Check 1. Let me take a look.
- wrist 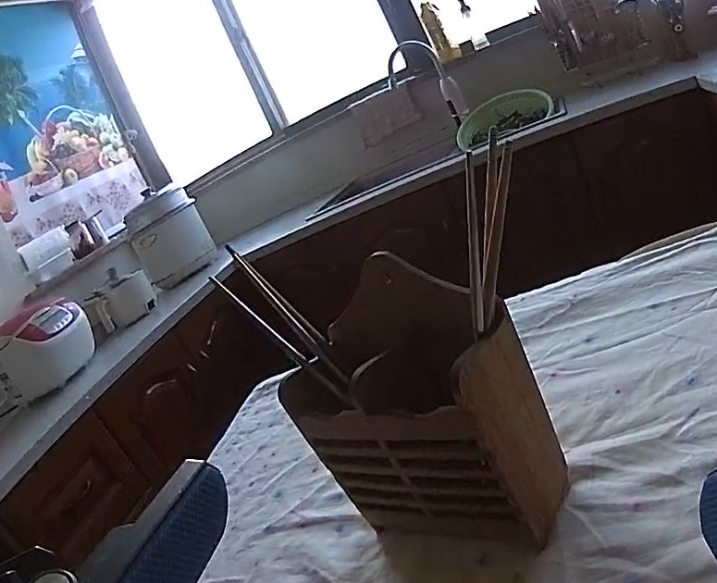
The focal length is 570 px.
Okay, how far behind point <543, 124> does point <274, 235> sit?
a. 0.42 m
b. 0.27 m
a
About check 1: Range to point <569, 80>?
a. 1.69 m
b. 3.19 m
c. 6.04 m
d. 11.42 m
a
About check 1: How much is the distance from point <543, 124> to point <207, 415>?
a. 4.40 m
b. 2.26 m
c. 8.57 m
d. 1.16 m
d
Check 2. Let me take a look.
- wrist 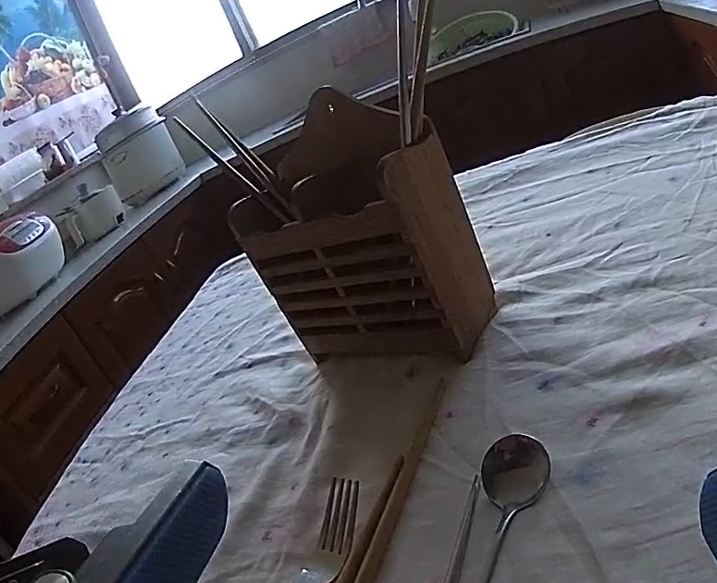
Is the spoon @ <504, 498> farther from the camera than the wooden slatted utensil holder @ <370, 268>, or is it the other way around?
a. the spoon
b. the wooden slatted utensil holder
b
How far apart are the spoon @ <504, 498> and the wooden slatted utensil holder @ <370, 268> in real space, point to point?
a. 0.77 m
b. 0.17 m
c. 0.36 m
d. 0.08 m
b
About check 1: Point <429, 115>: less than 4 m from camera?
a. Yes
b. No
a
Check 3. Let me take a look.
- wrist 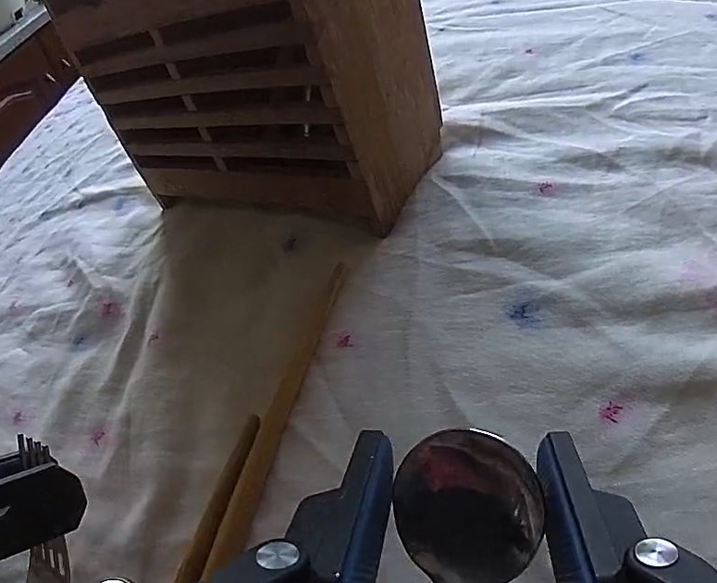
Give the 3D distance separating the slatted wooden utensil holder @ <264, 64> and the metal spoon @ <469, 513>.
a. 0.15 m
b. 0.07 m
a
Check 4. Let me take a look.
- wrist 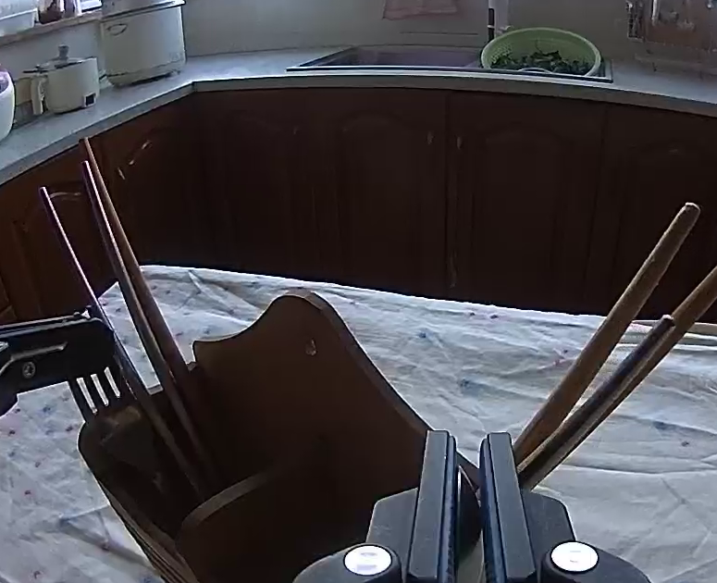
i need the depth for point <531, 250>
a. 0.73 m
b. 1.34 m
b
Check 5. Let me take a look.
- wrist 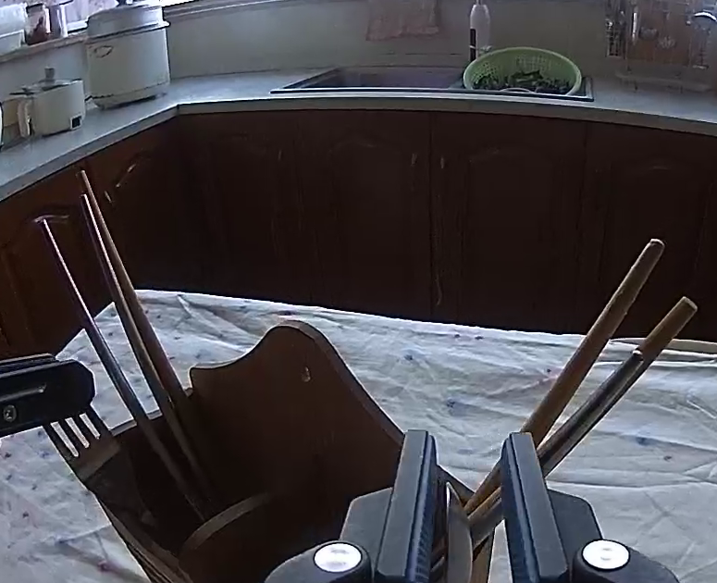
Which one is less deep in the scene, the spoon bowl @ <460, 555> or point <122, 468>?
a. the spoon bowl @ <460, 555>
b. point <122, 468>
a
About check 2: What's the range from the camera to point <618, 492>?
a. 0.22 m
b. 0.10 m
a
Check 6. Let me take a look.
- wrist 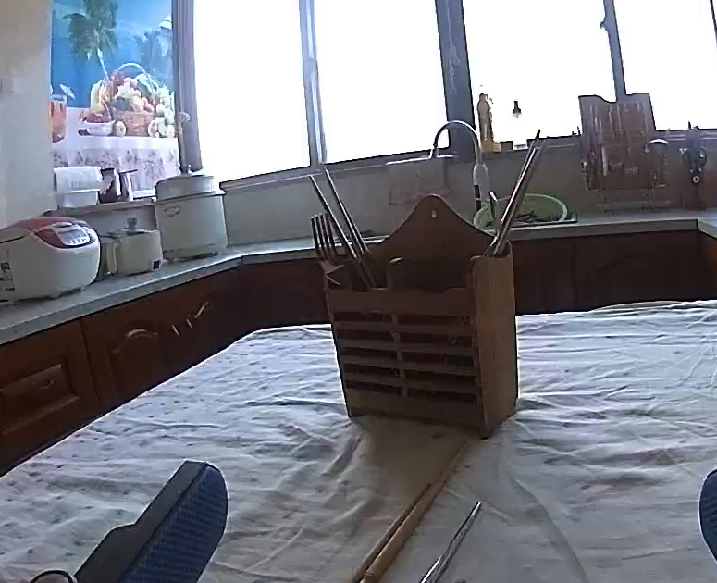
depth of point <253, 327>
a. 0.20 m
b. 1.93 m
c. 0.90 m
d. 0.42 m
b
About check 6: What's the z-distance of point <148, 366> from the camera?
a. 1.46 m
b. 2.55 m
a
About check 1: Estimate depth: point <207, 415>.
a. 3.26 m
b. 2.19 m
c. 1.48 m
c
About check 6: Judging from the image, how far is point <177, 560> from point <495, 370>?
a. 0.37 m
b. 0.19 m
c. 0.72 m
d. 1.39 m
a
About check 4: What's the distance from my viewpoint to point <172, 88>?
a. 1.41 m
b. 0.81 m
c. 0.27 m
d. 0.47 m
a
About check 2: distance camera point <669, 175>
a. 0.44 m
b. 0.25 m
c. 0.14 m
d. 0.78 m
a
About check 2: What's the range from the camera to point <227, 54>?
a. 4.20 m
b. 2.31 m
b
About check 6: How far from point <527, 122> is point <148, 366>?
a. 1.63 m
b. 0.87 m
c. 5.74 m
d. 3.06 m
a
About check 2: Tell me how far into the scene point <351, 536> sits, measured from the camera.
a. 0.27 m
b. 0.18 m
a
